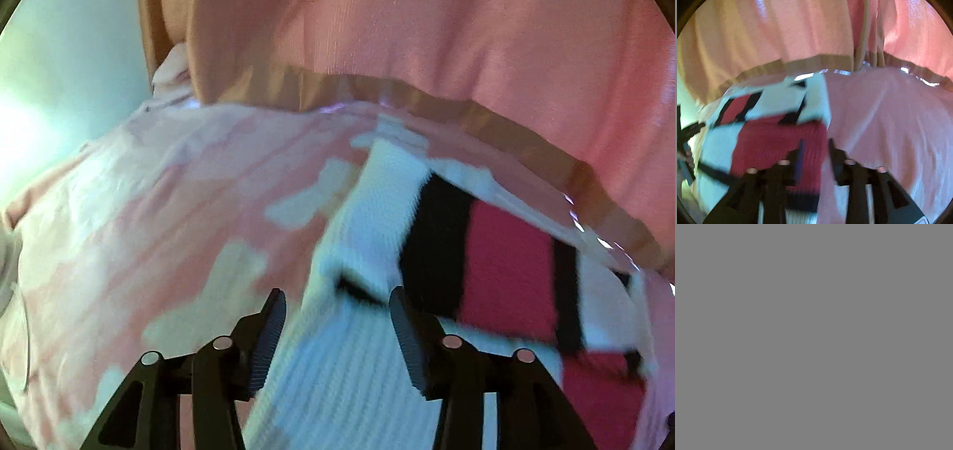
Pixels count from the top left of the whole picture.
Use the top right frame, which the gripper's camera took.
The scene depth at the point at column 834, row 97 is 0.29 meters.
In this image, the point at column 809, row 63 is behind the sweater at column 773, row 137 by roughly 0.15 meters.
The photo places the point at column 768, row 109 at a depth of 0.27 meters.
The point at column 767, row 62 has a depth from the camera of 0.39 meters.
